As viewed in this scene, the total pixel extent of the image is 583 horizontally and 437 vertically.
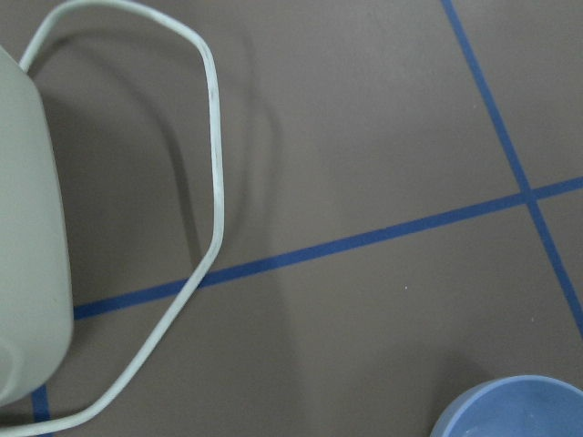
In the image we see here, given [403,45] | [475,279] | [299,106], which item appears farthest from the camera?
[403,45]

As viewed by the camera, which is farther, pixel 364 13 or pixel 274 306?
pixel 364 13

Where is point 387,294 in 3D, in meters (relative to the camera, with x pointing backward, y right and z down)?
(-0.327, 0.074, 0.057)

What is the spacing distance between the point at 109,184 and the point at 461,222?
28.2 cm

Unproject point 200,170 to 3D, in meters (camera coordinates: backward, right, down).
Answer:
(-0.337, -0.072, -0.040)

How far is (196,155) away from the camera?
340mm

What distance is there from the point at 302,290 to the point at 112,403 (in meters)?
0.154

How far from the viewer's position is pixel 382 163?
0.353 meters

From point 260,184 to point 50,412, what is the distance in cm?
21.8

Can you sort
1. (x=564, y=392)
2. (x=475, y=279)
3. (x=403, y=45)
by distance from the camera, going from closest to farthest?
(x=564, y=392) < (x=475, y=279) < (x=403, y=45)

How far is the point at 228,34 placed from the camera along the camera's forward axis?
369 mm

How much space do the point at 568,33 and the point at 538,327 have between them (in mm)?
281

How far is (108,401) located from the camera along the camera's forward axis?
28.8 cm

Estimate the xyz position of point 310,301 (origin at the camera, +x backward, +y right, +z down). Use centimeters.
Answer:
(-32.0, 1.4, 6.2)

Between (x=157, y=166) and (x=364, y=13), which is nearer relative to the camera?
(x=157, y=166)

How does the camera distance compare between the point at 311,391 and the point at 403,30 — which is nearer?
the point at 311,391

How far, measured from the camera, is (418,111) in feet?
1.208

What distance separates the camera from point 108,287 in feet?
1.012

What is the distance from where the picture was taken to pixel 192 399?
0.971ft

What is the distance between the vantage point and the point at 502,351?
0.324m

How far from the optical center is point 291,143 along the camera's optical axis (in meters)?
0.350

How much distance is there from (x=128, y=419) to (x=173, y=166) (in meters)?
0.186

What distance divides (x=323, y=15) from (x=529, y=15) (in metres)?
0.200
